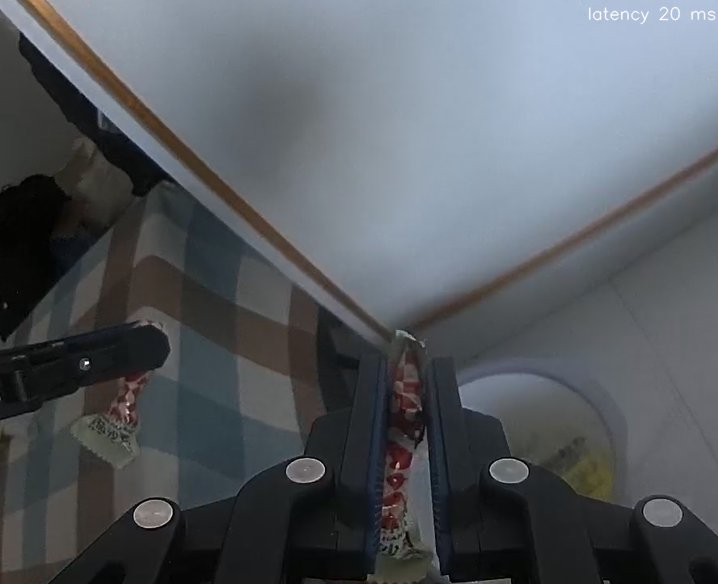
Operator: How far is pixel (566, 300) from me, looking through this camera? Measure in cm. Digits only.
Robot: 58.4
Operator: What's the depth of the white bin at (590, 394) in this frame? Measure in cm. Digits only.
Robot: 33.6
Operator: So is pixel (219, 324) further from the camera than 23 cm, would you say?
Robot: yes
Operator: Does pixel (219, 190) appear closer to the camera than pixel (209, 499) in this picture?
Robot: no
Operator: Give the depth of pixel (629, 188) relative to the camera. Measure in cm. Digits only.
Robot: 46.5
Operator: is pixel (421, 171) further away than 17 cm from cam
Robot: yes
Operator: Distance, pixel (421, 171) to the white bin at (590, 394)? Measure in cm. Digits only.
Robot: 22.9
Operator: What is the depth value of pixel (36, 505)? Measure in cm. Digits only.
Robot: 35.9
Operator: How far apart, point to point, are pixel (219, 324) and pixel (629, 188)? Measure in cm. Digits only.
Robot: 43.4
